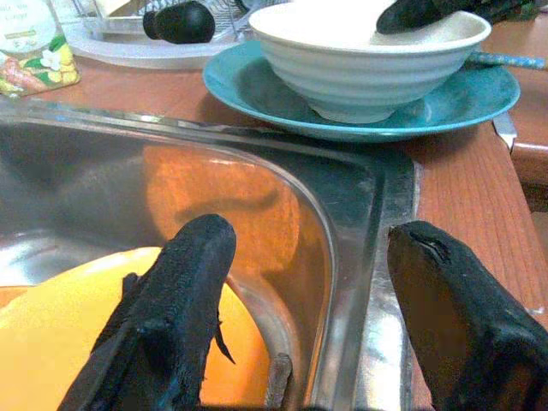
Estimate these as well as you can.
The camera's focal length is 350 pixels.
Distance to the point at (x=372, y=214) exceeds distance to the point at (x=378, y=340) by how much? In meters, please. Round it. About 0.06 meters.
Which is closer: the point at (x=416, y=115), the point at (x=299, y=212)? The point at (x=299, y=212).
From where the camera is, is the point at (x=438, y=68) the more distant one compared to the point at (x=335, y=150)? No.
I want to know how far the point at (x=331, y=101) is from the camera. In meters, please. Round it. About 0.24 meters.
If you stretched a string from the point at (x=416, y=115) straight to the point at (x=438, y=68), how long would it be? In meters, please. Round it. About 0.07 meters.
